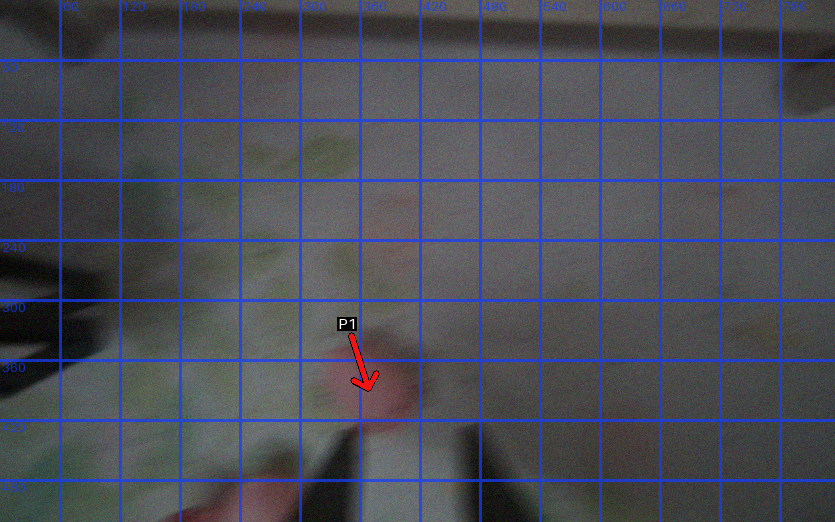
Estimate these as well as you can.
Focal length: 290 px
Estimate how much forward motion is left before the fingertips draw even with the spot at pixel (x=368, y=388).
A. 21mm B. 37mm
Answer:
B. 37mm
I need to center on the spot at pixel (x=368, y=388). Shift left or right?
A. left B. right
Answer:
A. left
